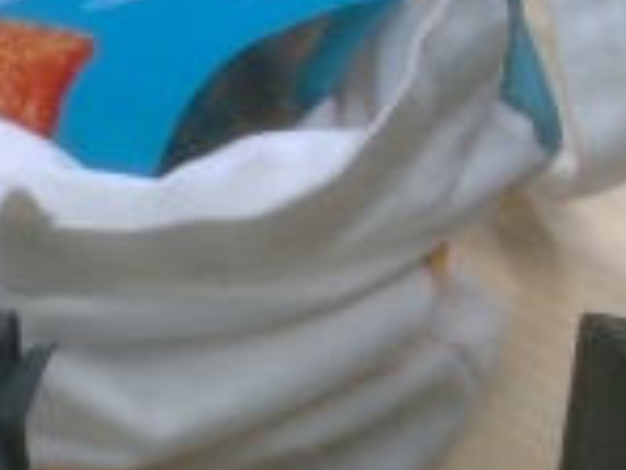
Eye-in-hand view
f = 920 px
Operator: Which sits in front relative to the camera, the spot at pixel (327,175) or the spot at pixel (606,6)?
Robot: spot at pixel (327,175)
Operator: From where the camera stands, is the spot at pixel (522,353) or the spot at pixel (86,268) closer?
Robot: spot at pixel (86,268)
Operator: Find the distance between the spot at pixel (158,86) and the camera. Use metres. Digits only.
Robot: 0.194
